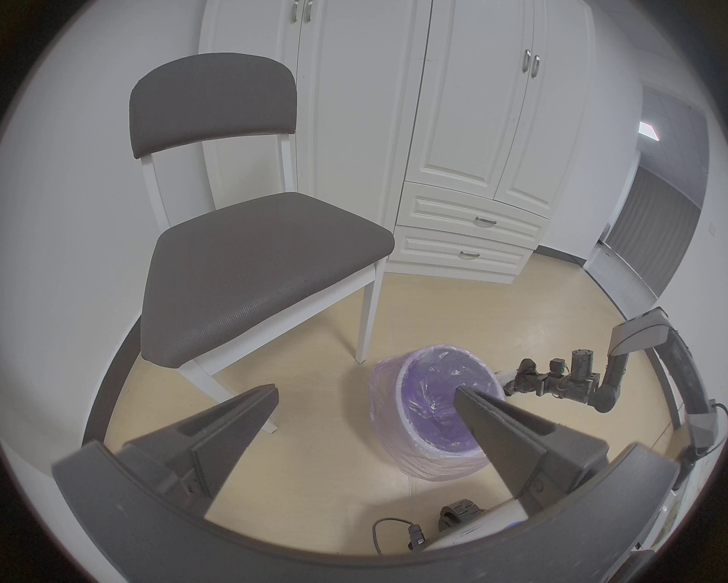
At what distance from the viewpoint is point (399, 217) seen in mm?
769

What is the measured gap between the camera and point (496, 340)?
72.0 cm

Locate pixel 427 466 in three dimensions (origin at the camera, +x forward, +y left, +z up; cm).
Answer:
(25.7, -10.9, -29.8)

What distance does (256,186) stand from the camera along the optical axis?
2.151 ft

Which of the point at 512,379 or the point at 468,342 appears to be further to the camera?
the point at 468,342

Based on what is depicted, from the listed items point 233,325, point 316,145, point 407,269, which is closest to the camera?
point 233,325

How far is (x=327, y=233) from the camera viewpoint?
0.998ft

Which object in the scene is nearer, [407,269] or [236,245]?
[236,245]

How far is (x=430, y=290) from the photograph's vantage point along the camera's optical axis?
915mm

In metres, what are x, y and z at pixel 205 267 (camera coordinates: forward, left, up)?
(0.217, 0.211, 0.033)

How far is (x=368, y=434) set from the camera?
454mm

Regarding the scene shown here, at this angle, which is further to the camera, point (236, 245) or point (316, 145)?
point (316, 145)

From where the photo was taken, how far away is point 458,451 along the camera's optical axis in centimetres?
24.9

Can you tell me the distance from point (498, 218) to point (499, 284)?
45.1 centimetres

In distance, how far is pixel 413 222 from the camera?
0.781m

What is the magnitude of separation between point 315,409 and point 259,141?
0.901 m

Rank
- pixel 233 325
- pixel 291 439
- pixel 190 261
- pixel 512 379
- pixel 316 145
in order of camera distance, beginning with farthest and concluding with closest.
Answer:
1. pixel 316 145
2. pixel 512 379
3. pixel 291 439
4. pixel 190 261
5. pixel 233 325

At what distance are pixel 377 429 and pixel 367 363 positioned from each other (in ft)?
0.895

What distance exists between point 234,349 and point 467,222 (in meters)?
0.909

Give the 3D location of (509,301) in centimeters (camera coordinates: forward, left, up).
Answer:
(92.0, -79.5, -4.7)

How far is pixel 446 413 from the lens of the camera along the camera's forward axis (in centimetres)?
42.0

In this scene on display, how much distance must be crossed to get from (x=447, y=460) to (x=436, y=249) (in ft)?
2.696

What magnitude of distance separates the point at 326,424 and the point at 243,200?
0.864 m
